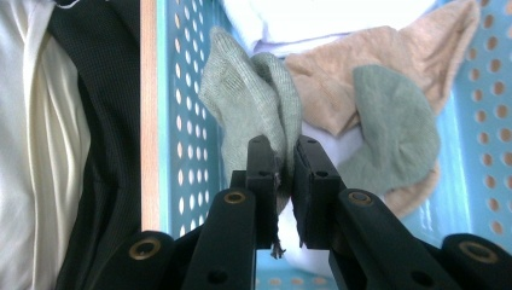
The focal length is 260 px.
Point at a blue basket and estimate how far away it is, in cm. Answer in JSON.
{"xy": [467, 206], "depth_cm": 19.2}
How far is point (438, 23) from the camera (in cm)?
18.8
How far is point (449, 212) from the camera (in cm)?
19.4
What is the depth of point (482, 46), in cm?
17.6
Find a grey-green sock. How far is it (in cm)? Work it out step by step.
Position in the image: (402, 116)
Endpoints: (383, 192), (402, 77)
Apparent size = sqrt((402 - 383)^2 + (192 - 77)^2) = 117 px
Real size ≈ 7.5 cm
Distance = focal length * real size / apparent size = 260 * 7.5 / 117 = 16.7 cm
